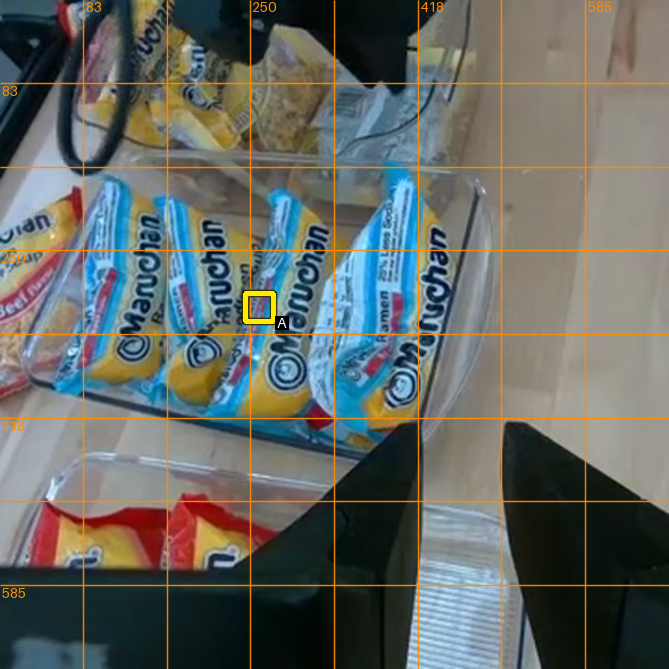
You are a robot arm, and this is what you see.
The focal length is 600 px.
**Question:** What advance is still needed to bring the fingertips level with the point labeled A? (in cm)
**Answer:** Around 21 centimetres

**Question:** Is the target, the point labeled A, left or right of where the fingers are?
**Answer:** Left

